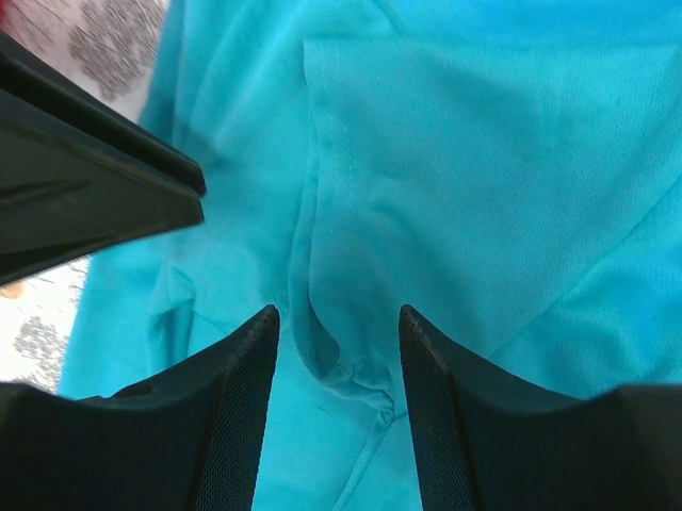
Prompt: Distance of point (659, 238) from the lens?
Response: Roughly 13.6 cm

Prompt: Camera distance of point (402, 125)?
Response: Roughly 15.6 cm

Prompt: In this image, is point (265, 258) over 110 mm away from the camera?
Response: Yes

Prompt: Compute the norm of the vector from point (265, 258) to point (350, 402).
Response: Roughly 7.8 cm

